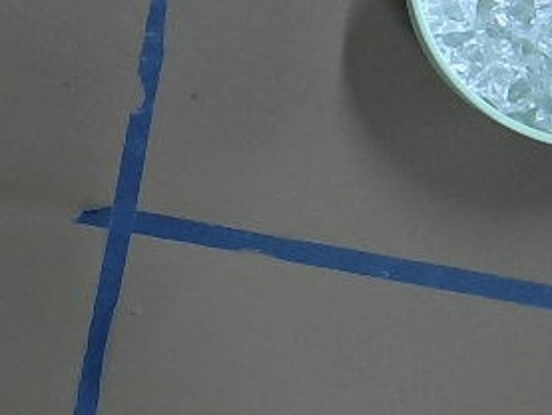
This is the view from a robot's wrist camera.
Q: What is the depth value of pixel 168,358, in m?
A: around 0.394 meters
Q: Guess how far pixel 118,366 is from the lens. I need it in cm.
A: around 39.2 centimeters
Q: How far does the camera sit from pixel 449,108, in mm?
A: around 405 millimeters
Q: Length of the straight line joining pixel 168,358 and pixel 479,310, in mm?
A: around 132 millimeters
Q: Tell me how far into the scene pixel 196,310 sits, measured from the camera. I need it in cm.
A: around 39.5 centimeters
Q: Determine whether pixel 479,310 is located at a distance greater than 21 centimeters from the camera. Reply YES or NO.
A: YES
